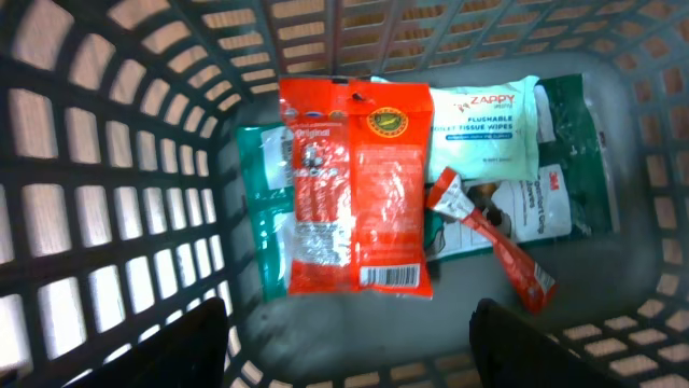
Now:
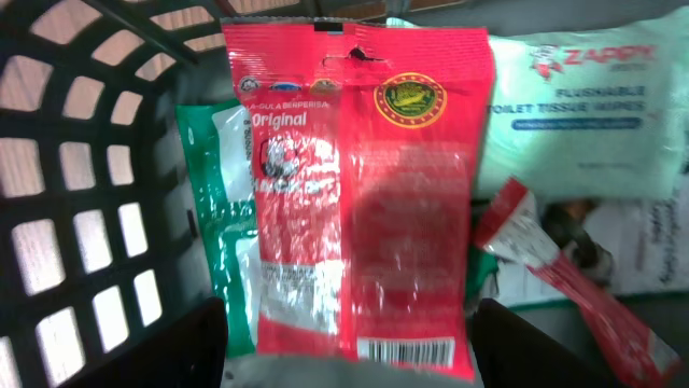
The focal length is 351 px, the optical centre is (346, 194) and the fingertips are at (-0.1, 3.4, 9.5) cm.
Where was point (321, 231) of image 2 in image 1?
[337, 200]
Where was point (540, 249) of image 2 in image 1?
[465, 205]
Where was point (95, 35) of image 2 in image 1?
[212, 82]
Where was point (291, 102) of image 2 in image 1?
[319, 123]
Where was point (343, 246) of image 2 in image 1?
[351, 208]
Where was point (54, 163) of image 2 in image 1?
[178, 156]
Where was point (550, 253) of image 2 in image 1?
[470, 207]
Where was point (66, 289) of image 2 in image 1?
[165, 237]
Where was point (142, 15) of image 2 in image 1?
[239, 73]
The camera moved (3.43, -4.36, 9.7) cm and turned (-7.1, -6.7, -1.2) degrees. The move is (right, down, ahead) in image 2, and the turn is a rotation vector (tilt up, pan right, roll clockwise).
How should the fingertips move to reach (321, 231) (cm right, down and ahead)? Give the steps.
Match in image 1: (337, 200)
Lens distortion: small
Without the rotation = (337, 200) rotated by (7.1, 6.7, 1.2) degrees = (379, 156)
Disparity in y = 156 − 231 = -75 px
Pixels from centre = 156 − 194 = -38 px
Depth = (focal length × move down − pixels from centre × move ahead) / disparity = (351 × (-4.36) − (-38) × 9.7) / (-75) = (-1530.36 − (-368.6)) / (-75) = -1161.76 / (-75) = 15.5 cm
Right of the camera = (x − centre x) × depth / focal length = (321 − 346) × 15.5 / 351 = -1.1 cm
Down from the camera = (y − centre y) × depth / focal length = (231 − 194) × 15.5 / 351 = 1.6 cm
From the fingertips = (right, down, depth) − fingertips = (-1.1, 1.6, 15.5) − (-0.1, 3.4, 9.5) = (-1.0, -1.8, 6.0) cm
Between the fingers? no
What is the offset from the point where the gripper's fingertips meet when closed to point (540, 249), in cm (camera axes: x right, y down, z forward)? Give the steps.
Match in image 1: (465, 205)
Lens distortion: small
Without the rotation = (465, 205) rotated by (7.1, 6.7, 1.2) degrees = (514, 164)
Disparity in y = 164 − 249 = -85 px
Pixels from centre = 164 − 194 = -30 px
Depth = (focal length × move down − pixels from centre × move ahead) / disparity = (351 × (-4.36) − (-30) × 9.7) / (-85) = (-1530.36 − (-291)) / (-85) = -1239.36 / (-85) = 14.6 cm
Right of the camera = (x − centre x) × depth / focal length = (540 − 346) × 14.6 / 351 = 8.1 cm
Down from the camera = (y − centre y) × depth / focal length = (249 − 194) × 14.6 / 351 = 2.3 cm
From the fingertips = (right, down, depth) − fingertips = (8.1, 2.3, 14.6) − (-0.1, 3.4, 9.5) = (8.2, -1.1, 5.1) cm
Between the fingers? no
